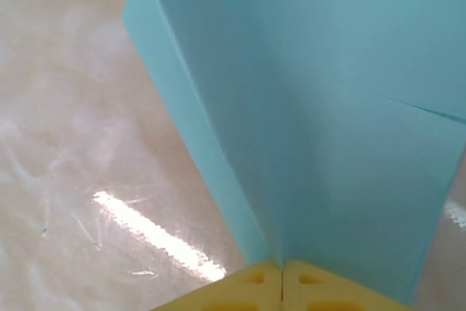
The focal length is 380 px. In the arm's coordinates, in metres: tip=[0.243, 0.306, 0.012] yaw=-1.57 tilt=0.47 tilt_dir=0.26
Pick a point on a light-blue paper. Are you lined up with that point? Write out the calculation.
Light-blue paper: pixel (316, 41)
Going straight down, the gripper lands at: (287, 271)
Offset right in the image: about 0.008 m
Offset up in the image: about 0.060 m
Image right, in the arm's axes = (cos(yaw), sin(yaw)) = (cos(-1.57), sin(-1.57)) = (0.001, -1.000)
Image up, in the arm's axes = (-sin(yaw), cos(yaw)) = (1.000, 0.001)
Move = offset right * image right + offset up * image up = 0.008 * (0.001, -1.000) + 0.060 * (1.000, 0.001) = (0.060, -0.008) m
Target = tip + move = (0.243, 0.306) + (0.060, -0.008) = (0.303, 0.298) m
Distance to move = sqrt(0.060^2 + (-0.008)^2) = 0.061 m
Lined up (within 0.02 m)? 0.061 >= 0.02, so no
